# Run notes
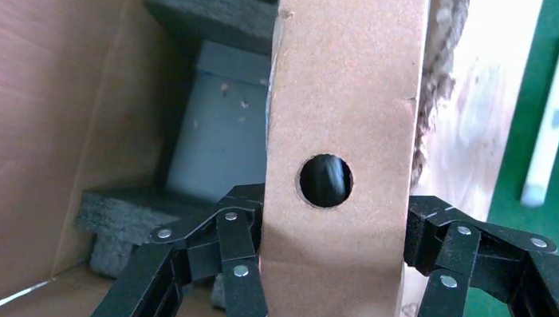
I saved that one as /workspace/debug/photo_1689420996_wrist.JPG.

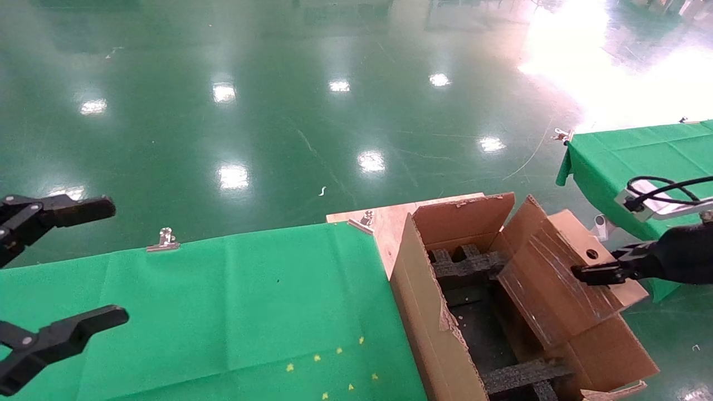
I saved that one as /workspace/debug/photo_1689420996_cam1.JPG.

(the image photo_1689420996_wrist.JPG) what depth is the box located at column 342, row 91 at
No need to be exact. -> 117 mm
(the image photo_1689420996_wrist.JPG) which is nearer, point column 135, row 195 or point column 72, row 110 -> Point column 72, row 110
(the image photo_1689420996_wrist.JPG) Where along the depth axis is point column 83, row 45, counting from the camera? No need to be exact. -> 336 mm
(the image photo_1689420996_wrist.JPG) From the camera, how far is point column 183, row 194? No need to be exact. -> 466 mm
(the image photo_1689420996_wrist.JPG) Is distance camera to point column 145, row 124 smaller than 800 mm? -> Yep
